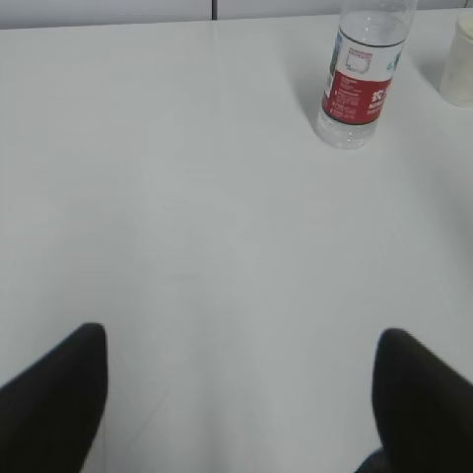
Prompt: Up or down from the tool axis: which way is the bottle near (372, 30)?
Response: Up.

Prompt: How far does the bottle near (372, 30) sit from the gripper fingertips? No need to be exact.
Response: 37 cm.

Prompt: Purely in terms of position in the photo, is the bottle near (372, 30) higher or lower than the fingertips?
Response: Higher.

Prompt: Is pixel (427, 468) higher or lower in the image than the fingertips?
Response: Lower.

